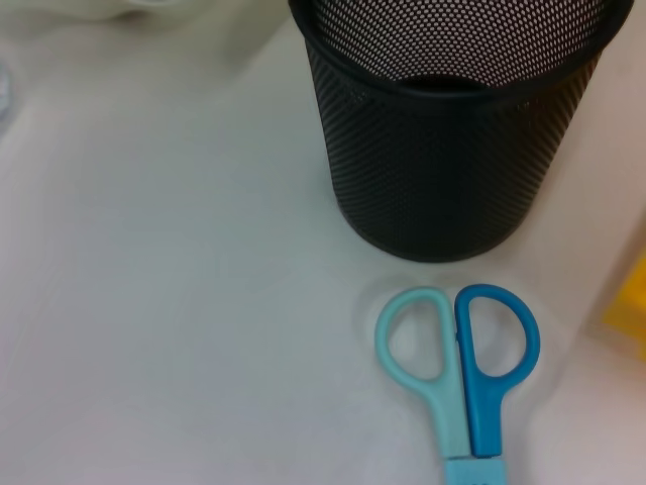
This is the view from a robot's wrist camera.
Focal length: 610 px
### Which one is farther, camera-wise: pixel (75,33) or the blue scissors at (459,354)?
pixel (75,33)

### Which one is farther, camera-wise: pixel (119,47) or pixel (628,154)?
pixel (119,47)

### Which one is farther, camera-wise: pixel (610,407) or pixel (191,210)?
pixel (191,210)

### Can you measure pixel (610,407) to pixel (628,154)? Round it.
10 centimetres

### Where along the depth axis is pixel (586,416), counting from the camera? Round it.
20 centimetres

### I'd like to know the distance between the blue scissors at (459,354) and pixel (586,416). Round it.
4 centimetres

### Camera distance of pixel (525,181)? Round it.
19 centimetres

